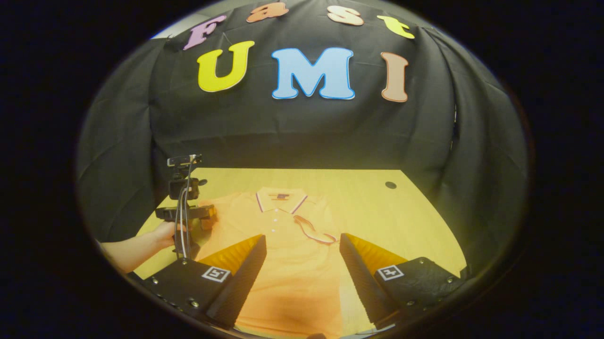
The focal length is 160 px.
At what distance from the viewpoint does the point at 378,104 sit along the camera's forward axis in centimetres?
54.2

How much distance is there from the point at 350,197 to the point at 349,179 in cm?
12.9

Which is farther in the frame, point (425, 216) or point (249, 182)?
point (249, 182)

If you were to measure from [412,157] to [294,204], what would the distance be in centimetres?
64.5

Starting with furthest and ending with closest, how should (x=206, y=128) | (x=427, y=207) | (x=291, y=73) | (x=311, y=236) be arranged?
(x=206, y=128)
(x=291, y=73)
(x=427, y=207)
(x=311, y=236)

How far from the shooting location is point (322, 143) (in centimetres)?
65.7

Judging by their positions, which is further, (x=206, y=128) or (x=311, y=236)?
(x=206, y=128)

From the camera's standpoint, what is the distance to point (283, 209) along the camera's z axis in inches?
18.09

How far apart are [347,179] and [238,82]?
0.694m

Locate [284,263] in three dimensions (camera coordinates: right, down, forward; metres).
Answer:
(-0.043, 0.243, 0.294)

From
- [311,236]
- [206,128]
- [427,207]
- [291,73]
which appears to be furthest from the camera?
[206,128]

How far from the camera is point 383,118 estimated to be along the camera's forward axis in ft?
1.882

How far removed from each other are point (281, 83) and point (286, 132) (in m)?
0.257

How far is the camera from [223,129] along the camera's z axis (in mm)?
634

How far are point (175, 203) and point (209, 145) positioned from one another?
387 mm

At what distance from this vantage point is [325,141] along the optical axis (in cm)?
65.3

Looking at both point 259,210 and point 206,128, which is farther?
point 206,128

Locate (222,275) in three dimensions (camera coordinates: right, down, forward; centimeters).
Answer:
(-4.7, 6.8, 5.9)

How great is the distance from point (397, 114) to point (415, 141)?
0.188 m

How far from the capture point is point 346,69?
468 millimetres

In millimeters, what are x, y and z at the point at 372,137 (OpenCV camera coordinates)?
(322, -191, 625)

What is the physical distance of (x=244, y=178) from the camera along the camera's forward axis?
24.58 inches

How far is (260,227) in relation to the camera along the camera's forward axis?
393 mm
